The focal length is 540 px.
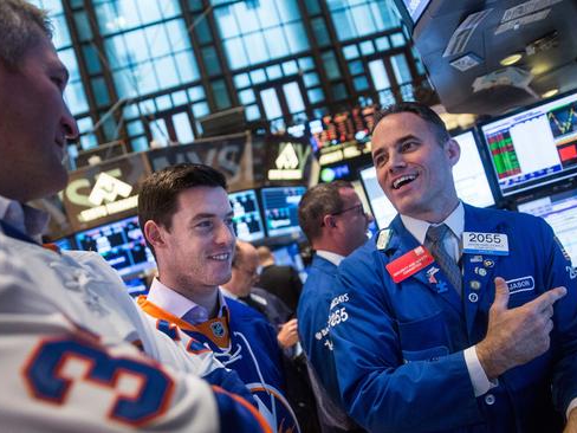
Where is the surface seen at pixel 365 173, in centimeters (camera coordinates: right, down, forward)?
(53, -29, 368)

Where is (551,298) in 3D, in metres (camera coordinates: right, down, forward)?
(0.71, 0.22, 1.47)

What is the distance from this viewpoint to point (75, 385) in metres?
0.56

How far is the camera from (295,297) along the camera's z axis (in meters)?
4.79

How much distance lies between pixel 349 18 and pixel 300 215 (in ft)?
46.0

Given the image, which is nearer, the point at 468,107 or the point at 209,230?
the point at 209,230

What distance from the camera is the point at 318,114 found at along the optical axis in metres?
15.1

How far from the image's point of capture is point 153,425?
573 mm

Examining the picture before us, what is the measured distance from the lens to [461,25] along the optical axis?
2323mm

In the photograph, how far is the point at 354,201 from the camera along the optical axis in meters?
3.14

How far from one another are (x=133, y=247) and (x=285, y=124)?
7776mm

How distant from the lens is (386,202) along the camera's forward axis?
3.59 meters

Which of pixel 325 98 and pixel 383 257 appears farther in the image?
pixel 325 98

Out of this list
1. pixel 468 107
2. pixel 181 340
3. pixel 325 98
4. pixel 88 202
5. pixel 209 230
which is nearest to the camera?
pixel 181 340

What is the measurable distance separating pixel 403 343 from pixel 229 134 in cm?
723

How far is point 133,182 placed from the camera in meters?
7.96

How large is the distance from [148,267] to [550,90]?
5.88m

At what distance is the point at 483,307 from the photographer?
5.43 feet

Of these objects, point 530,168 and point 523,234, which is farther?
point 530,168

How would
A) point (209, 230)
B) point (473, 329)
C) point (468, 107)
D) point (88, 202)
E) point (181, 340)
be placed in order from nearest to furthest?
point (181, 340)
point (473, 329)
point (209, 230)
point (468, 107)
point (88, 202)

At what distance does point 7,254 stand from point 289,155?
8.50 metres

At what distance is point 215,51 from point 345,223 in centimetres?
1349

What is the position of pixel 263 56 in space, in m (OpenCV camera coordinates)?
(-0.74, -4.62, 15.53)
